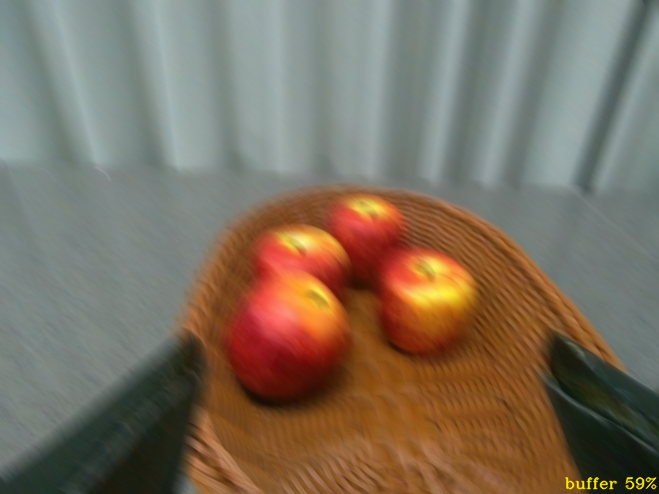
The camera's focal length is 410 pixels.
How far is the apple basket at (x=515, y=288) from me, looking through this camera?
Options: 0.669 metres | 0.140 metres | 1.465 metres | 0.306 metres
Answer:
0.306 metres
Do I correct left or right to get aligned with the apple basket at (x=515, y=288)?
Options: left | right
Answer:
right
